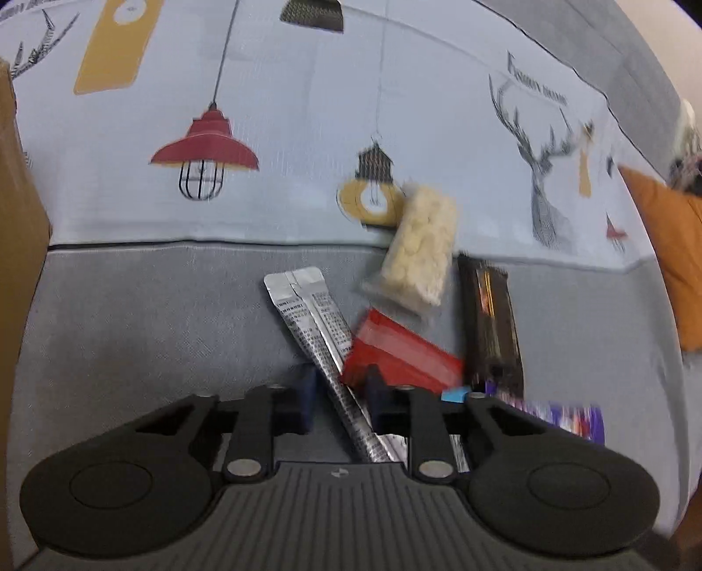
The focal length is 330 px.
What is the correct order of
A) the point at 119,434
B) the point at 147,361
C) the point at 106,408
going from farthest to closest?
the point at 147,361
the point at 106,408
the point at 119,434

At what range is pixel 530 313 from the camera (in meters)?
0.259

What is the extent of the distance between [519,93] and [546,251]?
0.645 feet

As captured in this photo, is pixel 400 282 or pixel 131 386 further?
pixel 400 282

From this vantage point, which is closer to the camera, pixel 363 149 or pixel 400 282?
pixel 400 282

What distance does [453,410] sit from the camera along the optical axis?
0.314ft

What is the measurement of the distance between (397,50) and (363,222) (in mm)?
176

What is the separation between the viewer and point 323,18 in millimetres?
209

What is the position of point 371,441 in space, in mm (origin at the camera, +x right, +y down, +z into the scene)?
(13, 70, 145)

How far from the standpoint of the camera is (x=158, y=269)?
17.6 cm

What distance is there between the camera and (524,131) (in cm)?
31.5

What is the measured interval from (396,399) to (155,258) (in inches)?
6.42

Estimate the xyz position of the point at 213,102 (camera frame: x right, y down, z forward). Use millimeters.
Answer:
(-97, -142, 200)

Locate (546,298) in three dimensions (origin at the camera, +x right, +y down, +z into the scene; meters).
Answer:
(0.201, 0.003, 0.281)

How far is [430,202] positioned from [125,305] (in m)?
0.222

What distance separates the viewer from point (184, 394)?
14.5 cm

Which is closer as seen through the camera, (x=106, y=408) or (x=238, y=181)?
(x=106, y=408)

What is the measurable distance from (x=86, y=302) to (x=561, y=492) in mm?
223

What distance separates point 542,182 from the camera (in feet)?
1.110

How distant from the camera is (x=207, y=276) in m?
0.185

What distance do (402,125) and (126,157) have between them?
22.7 centimetres

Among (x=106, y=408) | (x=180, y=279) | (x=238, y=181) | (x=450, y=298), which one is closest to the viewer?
(x=106, y=408)

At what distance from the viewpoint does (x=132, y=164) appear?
0.182 m
